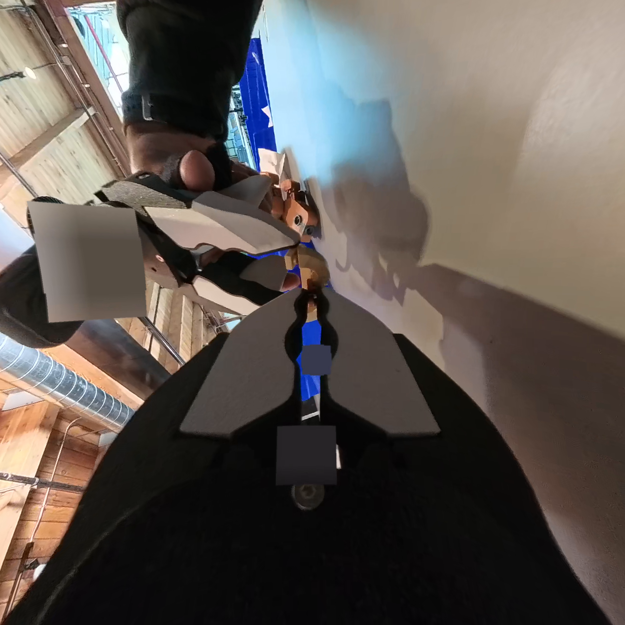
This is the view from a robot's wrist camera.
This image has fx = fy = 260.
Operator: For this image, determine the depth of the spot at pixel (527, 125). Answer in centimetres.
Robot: 6.7 cm
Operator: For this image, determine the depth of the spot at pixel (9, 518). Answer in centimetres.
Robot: 184.9 cm
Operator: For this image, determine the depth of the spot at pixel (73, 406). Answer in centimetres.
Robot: 219.9 cm
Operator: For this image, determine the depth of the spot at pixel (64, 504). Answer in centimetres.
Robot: 267.5 cm
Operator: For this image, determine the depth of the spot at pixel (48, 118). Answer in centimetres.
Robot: 377.2 cm
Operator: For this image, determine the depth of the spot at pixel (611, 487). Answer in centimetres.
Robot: 6.8 cm
